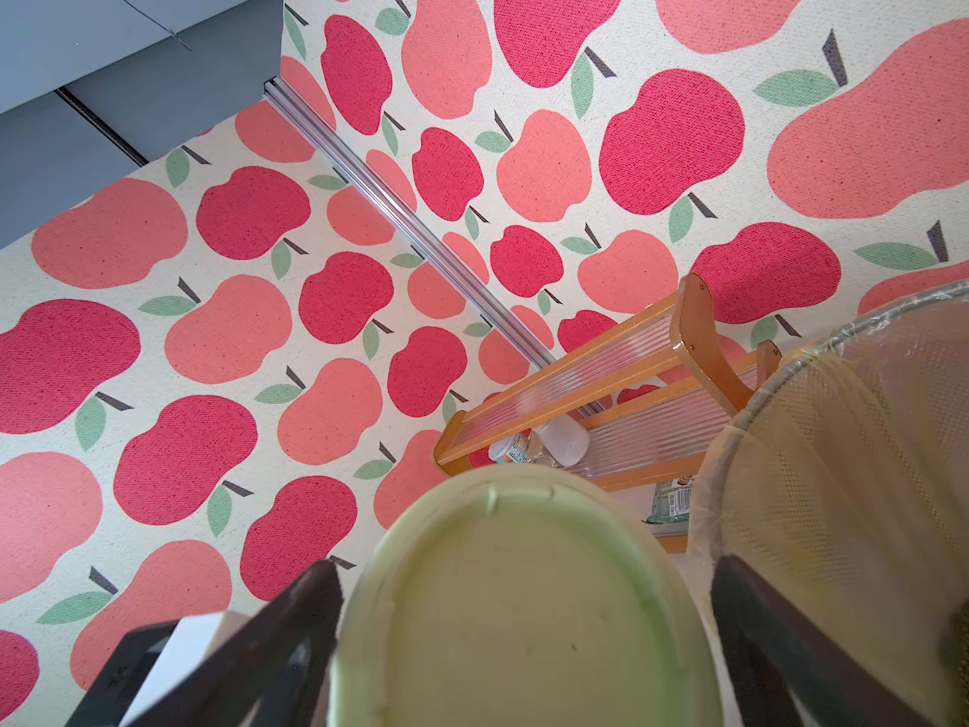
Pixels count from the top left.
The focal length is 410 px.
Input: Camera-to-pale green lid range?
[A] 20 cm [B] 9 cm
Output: B
